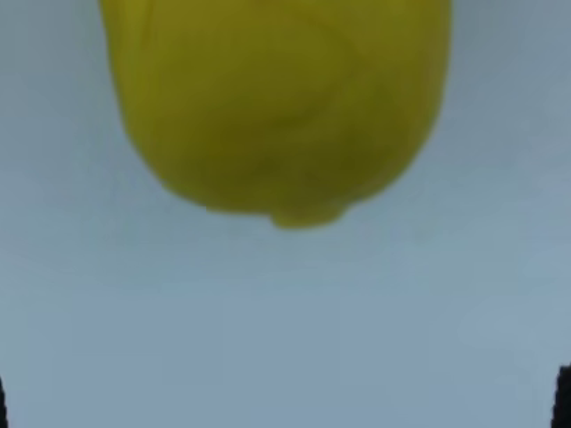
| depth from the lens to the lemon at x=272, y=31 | 5 in |
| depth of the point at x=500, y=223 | 8 in |
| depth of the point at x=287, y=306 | 8 in |
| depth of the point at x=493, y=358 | 9 in |
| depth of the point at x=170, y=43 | 5 in |
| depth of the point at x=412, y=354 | 8 in |
